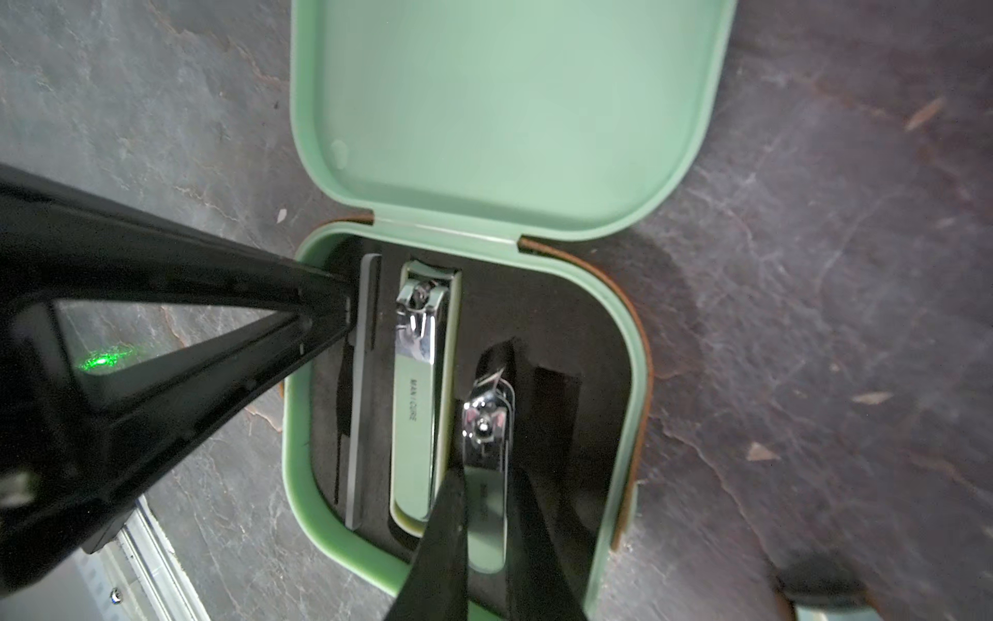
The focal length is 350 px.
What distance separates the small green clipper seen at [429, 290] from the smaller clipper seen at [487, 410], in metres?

~0.034 m

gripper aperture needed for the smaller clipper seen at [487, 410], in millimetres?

~12 mm

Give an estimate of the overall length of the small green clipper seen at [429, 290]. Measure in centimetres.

~8.2 cm

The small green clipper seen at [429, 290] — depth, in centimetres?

~9.6 cm

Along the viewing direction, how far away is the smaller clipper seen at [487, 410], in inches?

~3.3 in

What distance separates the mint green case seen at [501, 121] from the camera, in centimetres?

~8.7 cm

